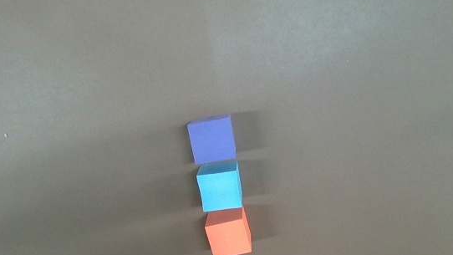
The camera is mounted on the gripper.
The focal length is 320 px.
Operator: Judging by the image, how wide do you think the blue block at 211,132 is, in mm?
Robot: Around 63mm across.
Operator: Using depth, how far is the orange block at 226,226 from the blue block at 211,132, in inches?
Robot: ~5.8in
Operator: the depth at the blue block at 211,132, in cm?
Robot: 46.2cm or so.
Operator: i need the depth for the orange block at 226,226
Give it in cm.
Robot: I'd estimate 50.6cm.
